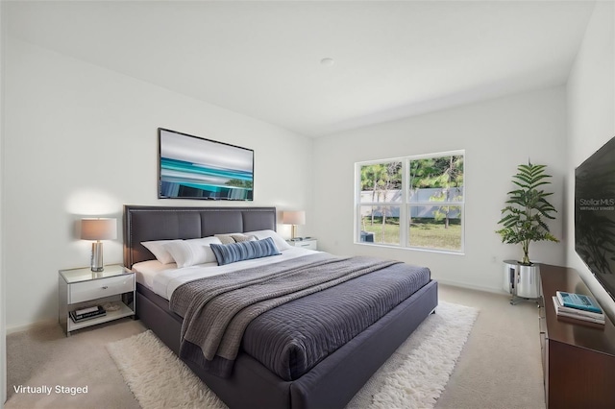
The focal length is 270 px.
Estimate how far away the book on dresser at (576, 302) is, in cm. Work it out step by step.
Edge pixels: (558, 299), (600, 307)
True size ≈ 28.1 cm
Apparent size = √((600 - 558)² + (307 - 299)²) = 43 px
Distance = focal length · true size / apparent size = 270 · 28.1 / 43 = 176.4 cm
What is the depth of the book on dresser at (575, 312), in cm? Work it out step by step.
Edge pixels: (552, 303), (605, 323)
True size ≈ 34.7 cm
Apparent size = √((605 - 552)² + (323 - 303)²) = 57 px
Distance = focal length · true size / apparent size = 270 · 34.7 / 57 = 164.4 cm
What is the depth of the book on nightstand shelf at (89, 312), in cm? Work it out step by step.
Edge pixels: (70, 318), (104, 308)
True size ≈ 34.3 cm
Apparent size = √((104 - 70)² + (318 - 308)²) = 35 px
Distance = focal length · true size / apparent size = 270 · 34.3 / 35 = 264.6 cm
